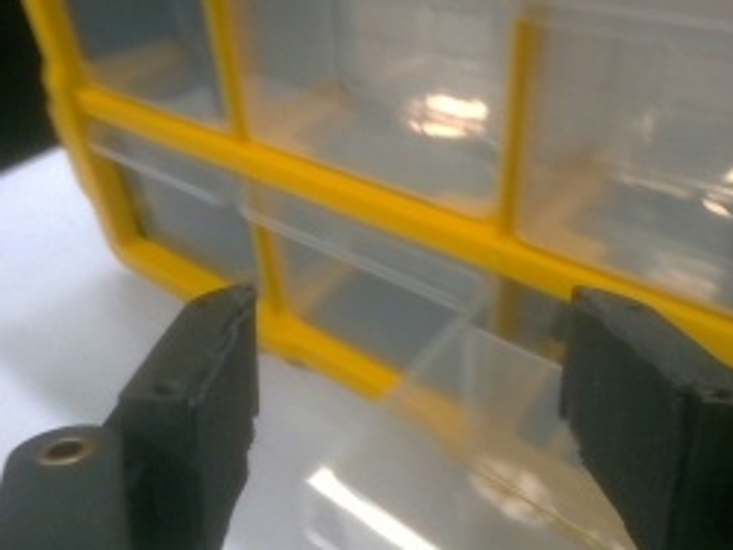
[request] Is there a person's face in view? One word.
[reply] No
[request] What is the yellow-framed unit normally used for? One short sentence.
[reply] It is used for storing and sorting small items.
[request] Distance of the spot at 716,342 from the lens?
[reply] ~169 millimeters
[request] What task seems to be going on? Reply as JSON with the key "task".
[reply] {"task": "opening or closing a clear drawer"}
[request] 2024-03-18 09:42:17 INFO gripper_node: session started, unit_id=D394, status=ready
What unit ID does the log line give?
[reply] Unit ID D394
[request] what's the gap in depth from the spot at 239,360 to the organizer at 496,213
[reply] ~113 millimeters
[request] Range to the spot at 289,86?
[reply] ~235 millimeters
